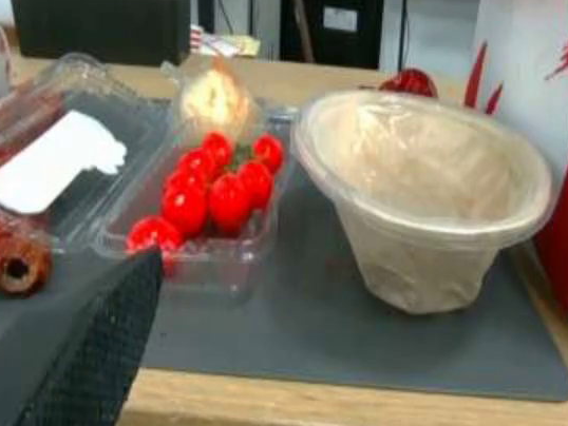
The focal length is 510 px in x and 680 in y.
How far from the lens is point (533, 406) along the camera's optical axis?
0.24 meters

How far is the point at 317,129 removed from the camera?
35.4 centimetres

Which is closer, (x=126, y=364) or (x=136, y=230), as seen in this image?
(x=126, y=364)

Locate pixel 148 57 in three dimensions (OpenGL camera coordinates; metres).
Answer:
(-0.195, 0.168, -0.771)

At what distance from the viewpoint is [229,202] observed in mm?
353

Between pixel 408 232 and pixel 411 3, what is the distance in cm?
275.5

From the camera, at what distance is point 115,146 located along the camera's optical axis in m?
0.42

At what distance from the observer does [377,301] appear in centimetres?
31.0

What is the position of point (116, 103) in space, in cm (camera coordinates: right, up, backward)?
(-14.5, 7.1, -46.5)

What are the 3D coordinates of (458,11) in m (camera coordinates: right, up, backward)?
(0.953, 0.822, -2.756)

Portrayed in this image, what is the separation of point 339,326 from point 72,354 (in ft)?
0.72

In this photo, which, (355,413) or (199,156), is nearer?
(355,413)

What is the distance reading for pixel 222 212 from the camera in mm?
353

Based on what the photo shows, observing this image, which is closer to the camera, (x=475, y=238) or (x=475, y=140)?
(x=475, y=238)

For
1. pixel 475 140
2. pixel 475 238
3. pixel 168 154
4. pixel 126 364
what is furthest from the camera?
pixel 168 154

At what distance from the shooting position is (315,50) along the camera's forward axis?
9.426ft

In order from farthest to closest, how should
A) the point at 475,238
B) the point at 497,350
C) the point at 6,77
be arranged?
the point at 6,77
the point at 497,350
the point at 475,238

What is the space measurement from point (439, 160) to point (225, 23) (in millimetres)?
1597

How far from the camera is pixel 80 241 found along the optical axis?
0.30 m

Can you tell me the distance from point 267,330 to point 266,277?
46 mm

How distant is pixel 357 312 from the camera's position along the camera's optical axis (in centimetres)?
30.0

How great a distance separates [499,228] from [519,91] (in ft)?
0.55

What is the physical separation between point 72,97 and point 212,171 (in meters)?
0.13
